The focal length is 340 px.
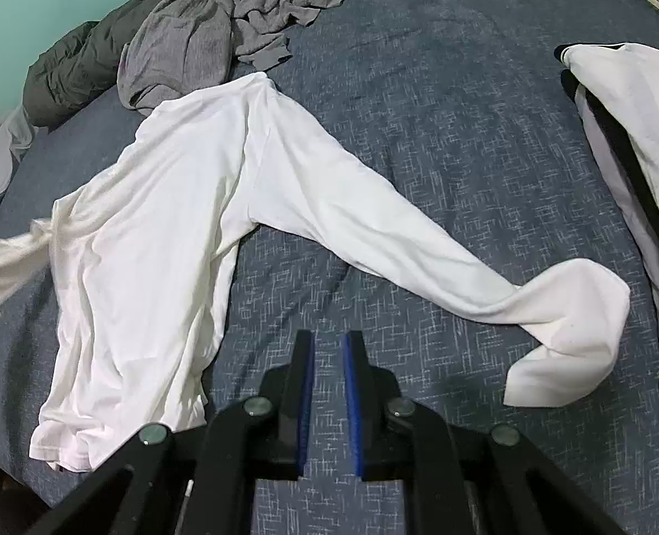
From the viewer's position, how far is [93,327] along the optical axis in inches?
14.62

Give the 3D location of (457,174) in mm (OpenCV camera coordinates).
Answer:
(125, -90, 305)

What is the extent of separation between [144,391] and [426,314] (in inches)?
11.23

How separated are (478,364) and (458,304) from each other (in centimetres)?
4.9

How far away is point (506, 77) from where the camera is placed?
0.33 meters

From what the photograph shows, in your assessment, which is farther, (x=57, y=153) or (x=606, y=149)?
(x=57, y=153)

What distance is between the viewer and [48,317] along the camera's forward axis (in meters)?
0.43

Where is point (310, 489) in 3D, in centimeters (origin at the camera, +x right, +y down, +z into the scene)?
(-1.5, 18.0, 23.1)

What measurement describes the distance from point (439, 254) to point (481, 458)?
0.739ft

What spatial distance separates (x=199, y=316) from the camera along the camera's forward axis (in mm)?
321

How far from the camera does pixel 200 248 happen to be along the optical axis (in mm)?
353

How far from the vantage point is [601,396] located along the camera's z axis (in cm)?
18.2

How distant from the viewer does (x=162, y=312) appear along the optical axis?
0.33 meters

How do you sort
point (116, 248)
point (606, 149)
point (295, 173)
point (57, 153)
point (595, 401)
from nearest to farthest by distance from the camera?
point (595, 401), point (606, 149), point (295, 173), point (116, 248), point (57, 153)

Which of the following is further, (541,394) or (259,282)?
(259,282)

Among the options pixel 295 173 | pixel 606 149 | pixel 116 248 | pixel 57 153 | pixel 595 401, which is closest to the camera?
pixel 595 401

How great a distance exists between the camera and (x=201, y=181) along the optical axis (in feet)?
1.34

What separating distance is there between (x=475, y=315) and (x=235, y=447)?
0.708 ft

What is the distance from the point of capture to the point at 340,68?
441 mm

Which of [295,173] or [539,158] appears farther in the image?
[295,173]

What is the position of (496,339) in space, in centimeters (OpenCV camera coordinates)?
(12.7, 5.6, 23.3)

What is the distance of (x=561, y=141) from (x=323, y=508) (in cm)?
41.0

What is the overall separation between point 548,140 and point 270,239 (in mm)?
316
